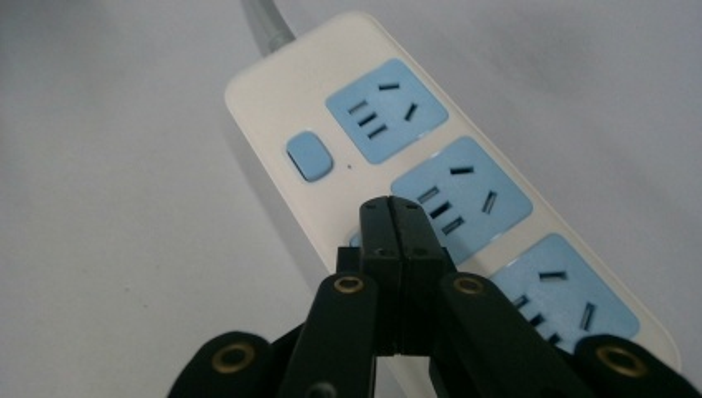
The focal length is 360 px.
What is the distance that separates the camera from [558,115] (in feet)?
0.507

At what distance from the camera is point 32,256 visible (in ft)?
0.523

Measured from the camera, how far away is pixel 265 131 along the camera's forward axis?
0.439ft

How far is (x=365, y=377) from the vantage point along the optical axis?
0.048 m

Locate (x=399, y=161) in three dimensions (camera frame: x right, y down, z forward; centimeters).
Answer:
(1.7, -1.3, 12.3)

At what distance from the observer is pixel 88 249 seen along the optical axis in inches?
6.19

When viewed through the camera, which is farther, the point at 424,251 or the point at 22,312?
the point at 22,312

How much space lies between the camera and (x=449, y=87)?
16.5 cm

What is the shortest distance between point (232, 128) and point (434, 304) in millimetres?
135

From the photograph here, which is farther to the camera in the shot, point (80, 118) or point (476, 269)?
point (80, 118)

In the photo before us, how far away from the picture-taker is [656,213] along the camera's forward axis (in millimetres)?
136

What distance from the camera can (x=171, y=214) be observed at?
0.158 meters

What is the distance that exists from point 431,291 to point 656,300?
4.27 inches

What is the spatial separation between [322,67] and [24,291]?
0.159 m

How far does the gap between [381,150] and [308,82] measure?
0.041 metres

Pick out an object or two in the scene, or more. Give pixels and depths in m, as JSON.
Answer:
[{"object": "small rounded blue switch button", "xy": [307, 155], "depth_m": 0.127}]

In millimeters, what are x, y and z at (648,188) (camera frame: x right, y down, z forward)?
(116, -4, 140)

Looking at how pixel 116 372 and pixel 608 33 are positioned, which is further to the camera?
pixel 608 33
